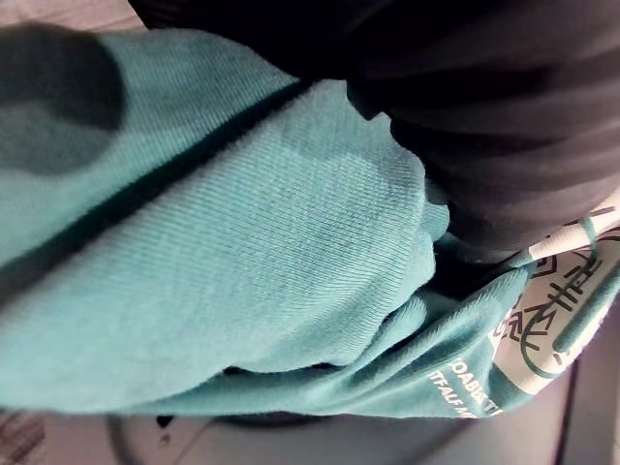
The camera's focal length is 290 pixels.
The teal garment seen at (x=224, y=252): less than 7.8 cm from camera?
(a) No (b) Yes
b
Between point (x=336, y=256) and the teal garment seen at (x=224, y=252), what's the distance?
(a) 3.4 cm (b) 2.3 cm
b
what is distance between point (x=544, y=289) and point (x=178, y=290)
(a) 6.2 cm (b) 22.0 cm (c) 11.7 cm (d) 3.3 cm
c
Estimate the distance from the camera to point (x=544, y=289).
(a) 10.3 cm (b) 21.6 cm (c) 2.4 cm (d) 5.0 cm
a
Estimate the camera's range to point (x=178, y=290).
(a) 5.3 cm (b) 3.0 cm
a
how about point (x=233, y=282), is it farther than 4 cm from the camera
(a) Yes (b) No
a
what depth is point (x=480, y=146) at
(a) 4.1 cm (b) 6.2 cm (c) 9.4 cm
b
